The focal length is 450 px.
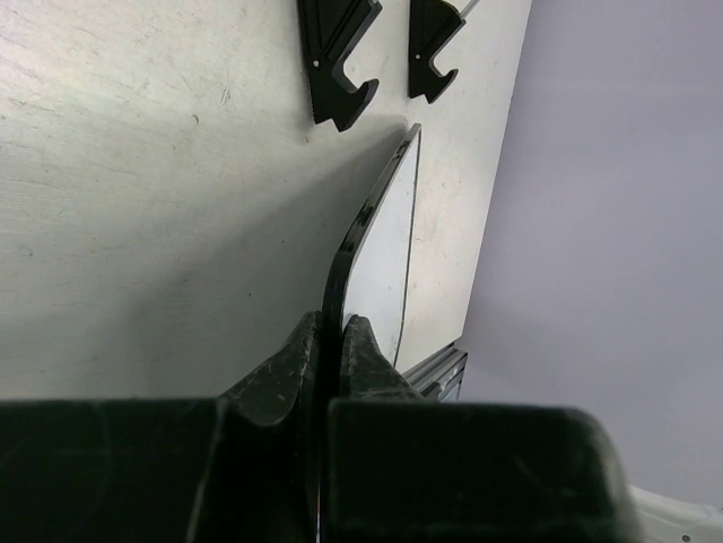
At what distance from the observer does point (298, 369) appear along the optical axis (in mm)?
95

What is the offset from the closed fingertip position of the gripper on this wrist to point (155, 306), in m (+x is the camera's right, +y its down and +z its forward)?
(-0.075, -0.004, 0.030)

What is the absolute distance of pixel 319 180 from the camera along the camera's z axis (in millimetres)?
268

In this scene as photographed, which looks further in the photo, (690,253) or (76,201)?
(690,253)

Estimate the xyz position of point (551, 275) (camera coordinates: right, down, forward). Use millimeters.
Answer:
(350, 0, 777)

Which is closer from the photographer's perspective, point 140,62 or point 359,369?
point 359,369

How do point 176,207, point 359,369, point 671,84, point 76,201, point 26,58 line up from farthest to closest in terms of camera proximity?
point 671,84
point 176,207
point 76,201
point 26,58
point 359,369

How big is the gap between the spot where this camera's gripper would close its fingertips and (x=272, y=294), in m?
0.110

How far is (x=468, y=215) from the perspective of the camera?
0.636m

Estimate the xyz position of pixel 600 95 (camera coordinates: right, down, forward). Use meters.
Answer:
(0.410, -0.298, 0.727)

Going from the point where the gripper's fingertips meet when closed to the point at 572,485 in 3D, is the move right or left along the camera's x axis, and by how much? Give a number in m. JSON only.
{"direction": "right", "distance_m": 0.020}

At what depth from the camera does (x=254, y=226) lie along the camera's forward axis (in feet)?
0.736

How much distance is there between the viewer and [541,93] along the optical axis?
0.764 m

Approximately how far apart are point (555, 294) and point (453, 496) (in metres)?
0.824

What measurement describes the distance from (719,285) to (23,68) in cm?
86.0

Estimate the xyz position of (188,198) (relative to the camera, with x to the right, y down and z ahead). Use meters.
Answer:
(-0.068, -0.032, 0.183)

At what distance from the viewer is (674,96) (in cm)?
68.4

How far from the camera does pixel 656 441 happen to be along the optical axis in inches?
28.50

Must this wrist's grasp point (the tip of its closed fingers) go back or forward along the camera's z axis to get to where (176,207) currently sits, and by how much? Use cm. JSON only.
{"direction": "forward", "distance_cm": 2.9}

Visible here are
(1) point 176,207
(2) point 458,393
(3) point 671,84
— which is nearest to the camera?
(1) point 176,207

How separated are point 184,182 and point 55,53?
61 millimetres

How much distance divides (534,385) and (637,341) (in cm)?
18.4

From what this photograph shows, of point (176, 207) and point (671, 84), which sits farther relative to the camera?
point (671, 84)

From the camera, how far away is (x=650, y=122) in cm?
69.9

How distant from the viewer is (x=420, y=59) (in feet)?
1.106

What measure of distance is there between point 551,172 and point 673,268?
24.5 cm

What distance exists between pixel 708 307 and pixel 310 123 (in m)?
0.735
